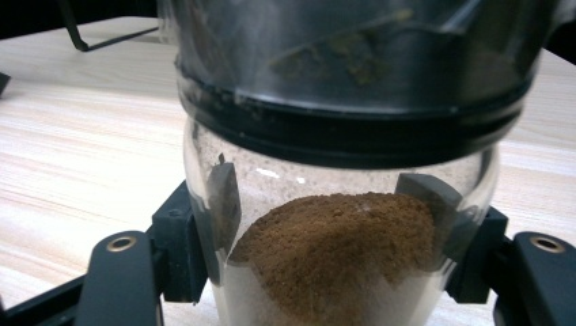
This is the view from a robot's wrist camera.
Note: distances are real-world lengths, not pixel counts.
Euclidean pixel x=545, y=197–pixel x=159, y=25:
585 millimeters.
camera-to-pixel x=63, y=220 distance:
135 millimeters.
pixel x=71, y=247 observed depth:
124 millimeters.
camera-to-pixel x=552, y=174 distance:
165 millimeters.
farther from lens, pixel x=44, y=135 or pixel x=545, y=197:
Pixel x=44, y=135.
